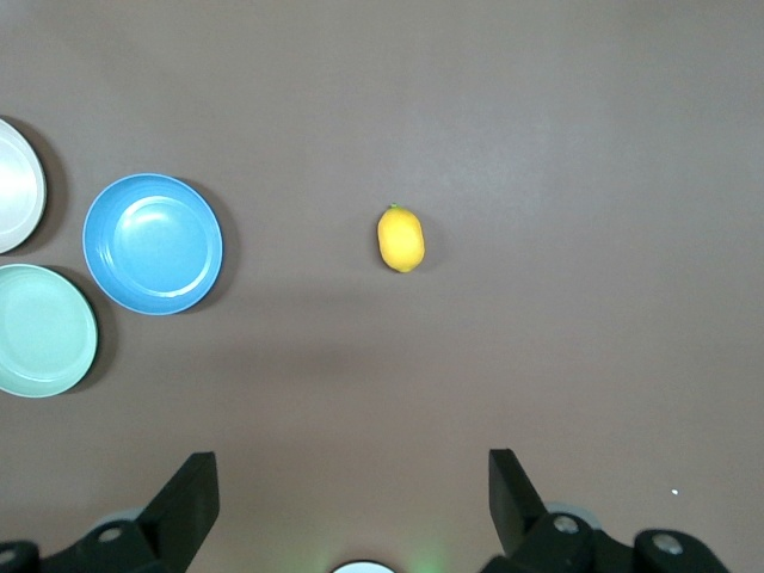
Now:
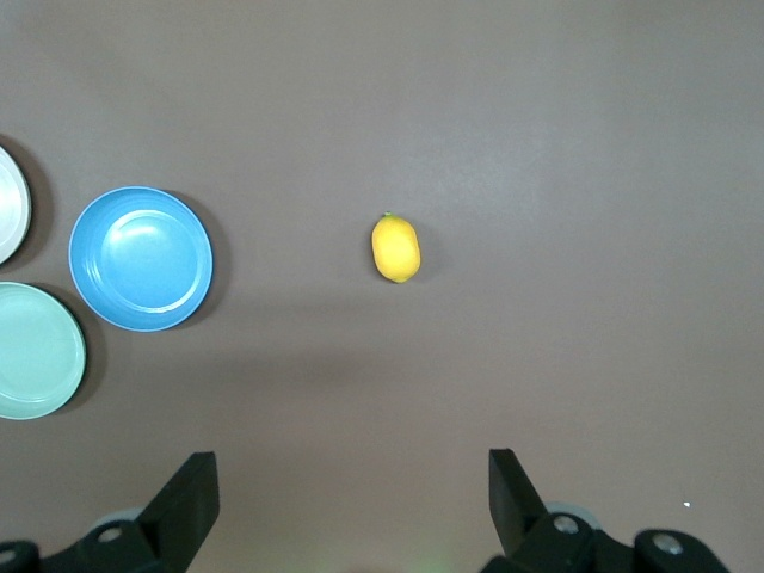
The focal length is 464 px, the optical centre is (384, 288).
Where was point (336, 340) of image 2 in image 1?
[340, 327]
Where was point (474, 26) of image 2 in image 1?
[482, 24]
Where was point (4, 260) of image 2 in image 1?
[19, 243]
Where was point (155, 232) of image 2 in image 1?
[167, 218]
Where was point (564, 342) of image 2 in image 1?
[561, 333]
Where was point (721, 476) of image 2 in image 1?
[709, 466]
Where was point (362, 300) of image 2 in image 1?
[367, 288]
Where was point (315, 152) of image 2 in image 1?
[324, 143]
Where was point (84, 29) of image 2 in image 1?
[100, 18]
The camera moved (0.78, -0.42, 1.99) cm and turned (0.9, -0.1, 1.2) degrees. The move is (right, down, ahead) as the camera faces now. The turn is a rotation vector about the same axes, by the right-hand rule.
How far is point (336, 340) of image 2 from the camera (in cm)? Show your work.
Same point in image 1: (340, 327)
Lens distortion: small
Corrected for the turn = (340, 327) rotated by (-0.9, 0.1, -1.2) degrees = (342, 335)
Parallax in x = 342 - 336 = 6 px, too small to triangulate
Estimated depth: about 65.4 cm
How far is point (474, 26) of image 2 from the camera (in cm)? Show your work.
Same point in image 1: (482, 24)
Lens distortion: small
Corrected for the turn = (482, 24) rotated by (-0.9, 0.1, -1.2) degrees = (477, 31)
Parallax in y = 31 - 26 = 5 px, too small to triangulate
Estimated depth: about 59.7 cm
